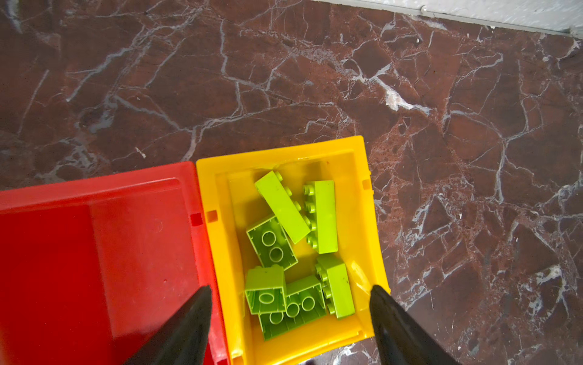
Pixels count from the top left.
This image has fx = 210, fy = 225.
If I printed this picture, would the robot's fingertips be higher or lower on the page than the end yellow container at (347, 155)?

The robot's fingertips are lower in the picture.

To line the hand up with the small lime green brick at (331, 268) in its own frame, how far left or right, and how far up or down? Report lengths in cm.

Aligning the claw with the small lime green brick at (331, 268) in gripper coordinates takes 4.0 cm to the right and 6.7 cm down.

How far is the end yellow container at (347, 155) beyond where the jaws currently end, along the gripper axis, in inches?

3.4 in forward.

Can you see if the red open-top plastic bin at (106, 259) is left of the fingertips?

yep

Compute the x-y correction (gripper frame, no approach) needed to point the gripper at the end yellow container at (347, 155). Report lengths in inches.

Aligning the claw with the end yellow container at (347, 155) in the tool frame takes 1.8 in to the right and 1.4 in up.

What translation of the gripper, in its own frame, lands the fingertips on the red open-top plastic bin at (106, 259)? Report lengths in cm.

Go 16.3 cm to the left, 5.3 cm down and 7.6 cm forward.

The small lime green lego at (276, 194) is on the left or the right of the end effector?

Left!

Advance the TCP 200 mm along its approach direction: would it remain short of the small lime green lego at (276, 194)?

nope

